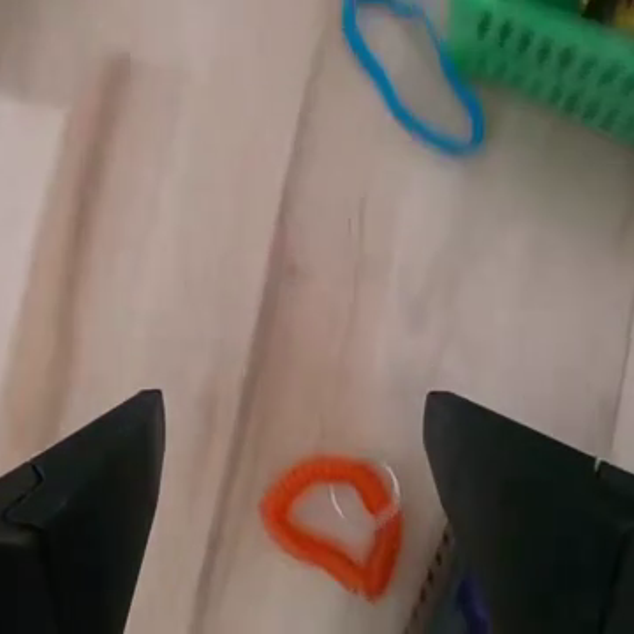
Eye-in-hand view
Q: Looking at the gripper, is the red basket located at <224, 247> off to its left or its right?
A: I'd need a view that shows the red basket, and this one doesn't.
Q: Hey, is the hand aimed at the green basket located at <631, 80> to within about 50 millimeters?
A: No.
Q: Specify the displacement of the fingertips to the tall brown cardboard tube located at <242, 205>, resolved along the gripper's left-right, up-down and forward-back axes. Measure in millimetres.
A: I can't find the tall brown cardboard tube in this picture.
